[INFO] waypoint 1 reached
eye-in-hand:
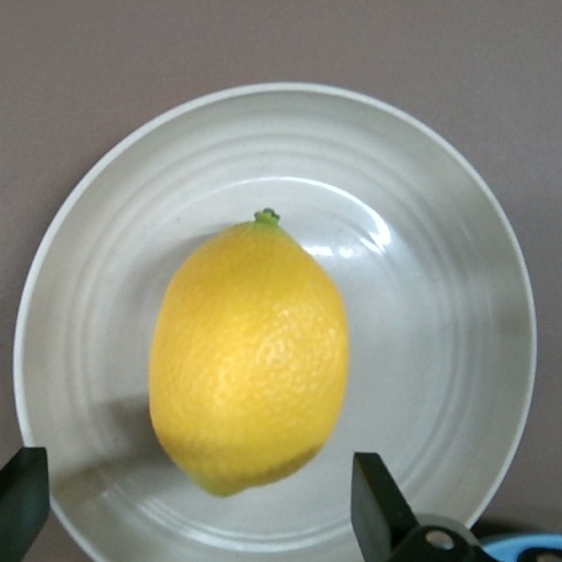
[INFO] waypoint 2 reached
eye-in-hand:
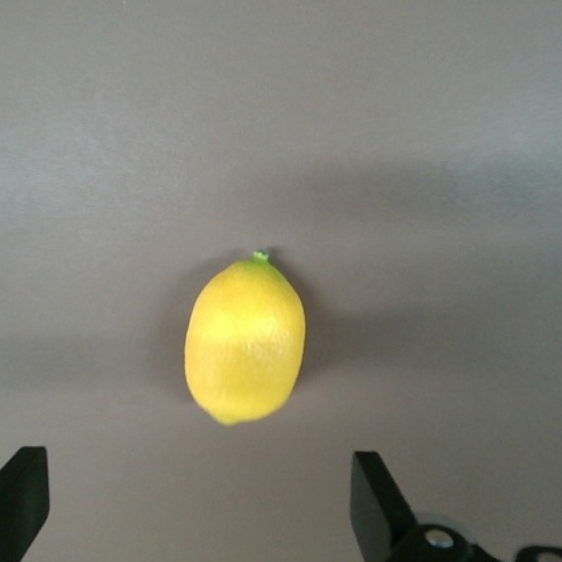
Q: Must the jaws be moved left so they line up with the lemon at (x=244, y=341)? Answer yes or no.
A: no
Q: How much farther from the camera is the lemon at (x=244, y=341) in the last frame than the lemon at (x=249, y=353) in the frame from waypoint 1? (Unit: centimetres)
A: 11.1
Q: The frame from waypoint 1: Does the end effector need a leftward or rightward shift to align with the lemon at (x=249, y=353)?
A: right
